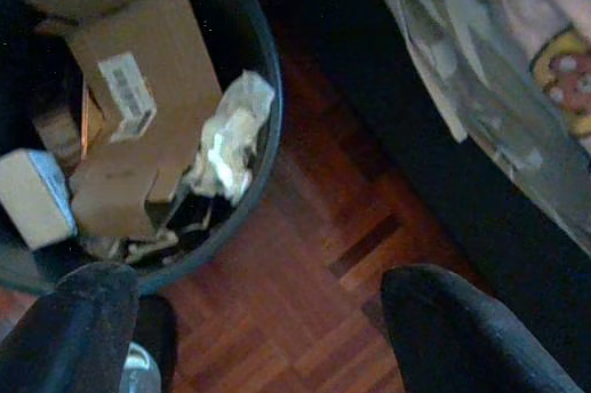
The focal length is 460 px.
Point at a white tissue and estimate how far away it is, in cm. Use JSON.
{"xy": [218, 174], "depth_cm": 38.0}
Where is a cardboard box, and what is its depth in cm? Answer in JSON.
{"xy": [25, 179], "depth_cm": 40.5}
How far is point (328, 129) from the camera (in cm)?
64.4
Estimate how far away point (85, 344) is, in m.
0.068
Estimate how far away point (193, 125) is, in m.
0.418
